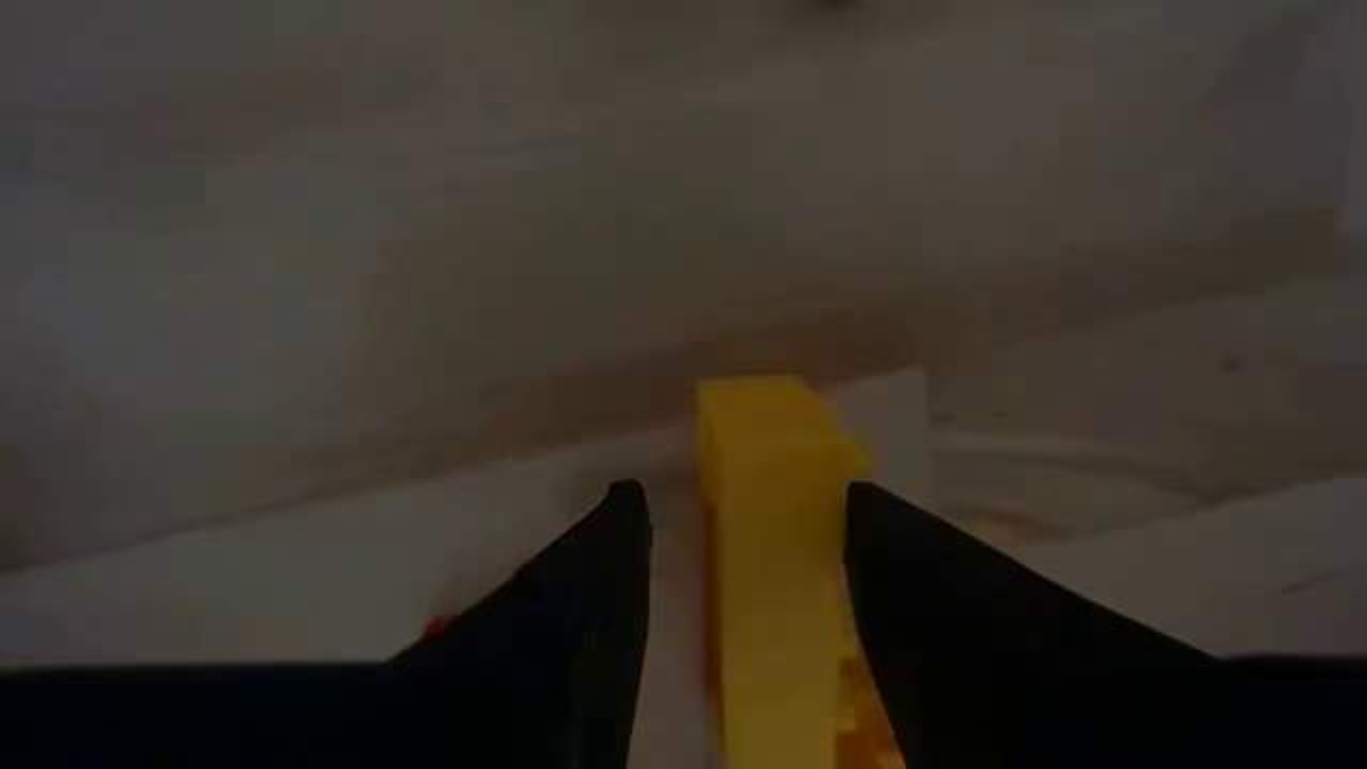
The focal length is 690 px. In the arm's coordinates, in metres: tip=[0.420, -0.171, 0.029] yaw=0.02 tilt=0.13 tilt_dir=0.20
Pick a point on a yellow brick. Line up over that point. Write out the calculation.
Yellow brick: at (770, 558)
Spot straight below the gripper: (752, 511)
Offset right in the image ≈ 0.002 m
Offset up in the image ≈ -0.005 m
Image right, in the arm's axes = (cos(yaw), sin(yaw)) = (cos(0.02), sin(0.02)) = (1.000, 0.020)
Image up, in the arm's axes = (-sin(yaw), cos(yaw)) = (-0.020, 1.000)
Move = offset right * image right + offset up * image up = 0.002 * (1.000, 0.020) + (-0.005) * (-0.020, 1.000) = (0.002, -0.005) m
Target = tip + move = (0.420, -0.171) + (0.002, -0.005) = (0.422, -0.176) m
Length of the move = sqrt(0.002^2 + (-0.005)^2) = 0.005 m
Lined up before the move (within 0.02 m)? 0.005 < 0.02, so yes
